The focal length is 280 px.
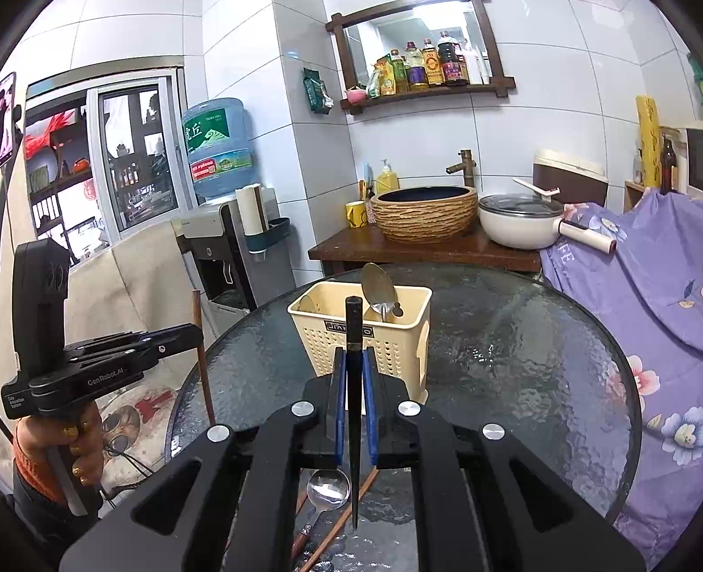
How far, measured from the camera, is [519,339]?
1.265 feet

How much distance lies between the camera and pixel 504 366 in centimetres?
34.6

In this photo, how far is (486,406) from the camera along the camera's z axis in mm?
295

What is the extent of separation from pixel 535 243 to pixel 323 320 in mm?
667

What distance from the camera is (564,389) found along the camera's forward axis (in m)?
0.271

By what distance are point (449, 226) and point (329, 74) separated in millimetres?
899

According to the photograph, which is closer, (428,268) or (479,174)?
(428,268)

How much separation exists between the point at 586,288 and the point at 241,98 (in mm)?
1379

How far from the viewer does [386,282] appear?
0.289 meters

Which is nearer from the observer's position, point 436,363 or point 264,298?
point 436,363

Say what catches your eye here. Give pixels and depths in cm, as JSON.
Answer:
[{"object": "black chopstick", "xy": [353, 326], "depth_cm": 12.7}, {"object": "loose spoon", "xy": [325, 487], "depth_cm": 22.0}]

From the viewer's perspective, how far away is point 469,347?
1.319 feet

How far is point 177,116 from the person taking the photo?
878 millimetres

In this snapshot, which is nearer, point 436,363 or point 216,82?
point 436,363

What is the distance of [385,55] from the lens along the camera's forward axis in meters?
0.845

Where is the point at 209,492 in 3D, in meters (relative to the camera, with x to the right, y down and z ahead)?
(-0.033, 0.048, 0.044)

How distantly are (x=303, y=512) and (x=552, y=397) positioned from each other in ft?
1.089

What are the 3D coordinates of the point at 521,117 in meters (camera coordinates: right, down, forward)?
(0.676, -0.666, 0.785)
